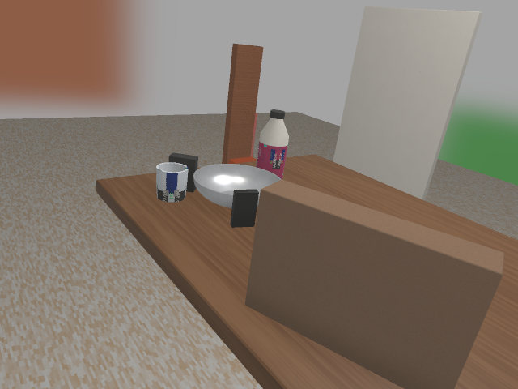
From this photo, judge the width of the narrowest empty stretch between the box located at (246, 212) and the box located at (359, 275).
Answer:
around 0.166 m
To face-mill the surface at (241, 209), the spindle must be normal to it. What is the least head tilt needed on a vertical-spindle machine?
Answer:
around 90 degrees
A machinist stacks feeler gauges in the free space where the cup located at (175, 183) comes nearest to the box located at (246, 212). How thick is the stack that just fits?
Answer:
around 0.118 m
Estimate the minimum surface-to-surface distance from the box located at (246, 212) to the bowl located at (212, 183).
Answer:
around 0.008 m
